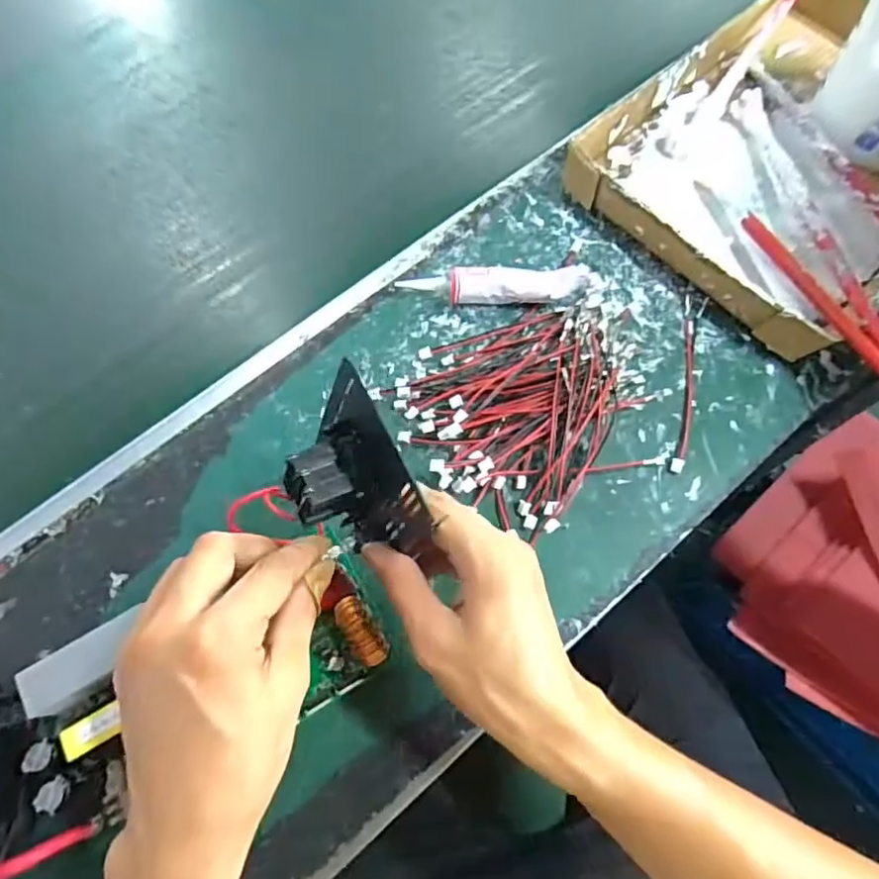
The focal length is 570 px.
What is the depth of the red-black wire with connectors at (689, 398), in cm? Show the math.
Edges: (693, 294), (674, 475)
True size ~ 12.4 cm
Size in pixels = sqrt((693 - 674)**2 + (475 - 294)**2) = 182 px
Distance = focal length * true size / size in pixels = 570 * 12.4 / 182 = 38.8 cm
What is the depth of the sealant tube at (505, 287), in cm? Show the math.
Edges: (394, 287), (592, 284)
True size ~ 14.2 cm
Size in pixels = sqrt((592 - 394)**2 + (287 - 284)**2) = 198 px
Distance = focal length * true size / size in pixels = 570 * 14.2 / 198 = 40.9 cm
